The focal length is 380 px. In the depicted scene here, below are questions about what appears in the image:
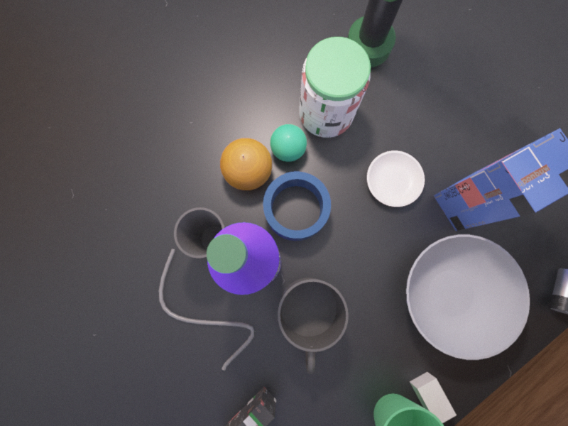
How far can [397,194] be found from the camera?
598 mm

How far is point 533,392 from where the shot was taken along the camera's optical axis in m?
0.503

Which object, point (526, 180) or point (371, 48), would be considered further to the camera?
point (371, 48)

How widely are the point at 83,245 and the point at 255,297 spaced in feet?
0.925

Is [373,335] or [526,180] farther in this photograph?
[373,335]

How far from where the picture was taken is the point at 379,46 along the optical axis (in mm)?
602

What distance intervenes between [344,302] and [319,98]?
26.5 cm

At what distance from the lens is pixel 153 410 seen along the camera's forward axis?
55.7cm

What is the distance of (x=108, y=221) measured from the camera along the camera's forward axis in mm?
599

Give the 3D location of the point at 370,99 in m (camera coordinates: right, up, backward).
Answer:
(0.142, 0.186, -0.626)

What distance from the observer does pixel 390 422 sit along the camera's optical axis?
549mm

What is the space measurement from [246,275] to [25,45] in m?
0.601

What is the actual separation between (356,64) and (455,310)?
385mm

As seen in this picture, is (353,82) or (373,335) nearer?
(353,82)

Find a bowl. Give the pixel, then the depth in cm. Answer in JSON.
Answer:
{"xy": [395, 178], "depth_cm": 60.2}

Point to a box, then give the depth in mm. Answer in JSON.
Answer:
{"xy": [510, 184], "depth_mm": 418}

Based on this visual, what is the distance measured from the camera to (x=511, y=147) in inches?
24.13

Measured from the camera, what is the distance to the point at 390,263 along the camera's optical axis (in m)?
0.587

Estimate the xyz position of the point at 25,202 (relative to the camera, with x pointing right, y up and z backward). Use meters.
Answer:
(-0.411, 0.016, -0.604)
